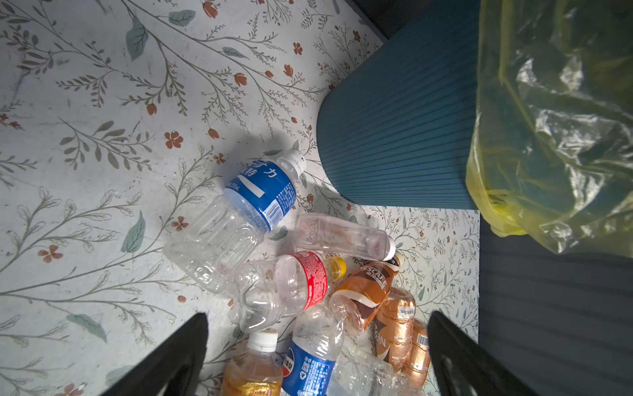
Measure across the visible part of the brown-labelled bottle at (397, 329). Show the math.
Physical size ≈ 5.8 cm
Endpoints: (374, 327), (413, 331)
Size in the image = √((413 − 374)² + (331 − 327)²) = 39 px
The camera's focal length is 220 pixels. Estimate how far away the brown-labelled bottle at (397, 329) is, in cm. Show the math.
Depth = focal length × physical size ÷ size in the image = 220 × 5.8 ÷ 39 = 32.7 cm
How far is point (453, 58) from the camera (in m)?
0.168
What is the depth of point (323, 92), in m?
0.348
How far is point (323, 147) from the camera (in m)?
0.324
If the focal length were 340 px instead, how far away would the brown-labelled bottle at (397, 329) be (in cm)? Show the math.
Depth = focal length × physical size ÷ size in the image = 340 × 5.8 ÷ 39 = 50.6 cm
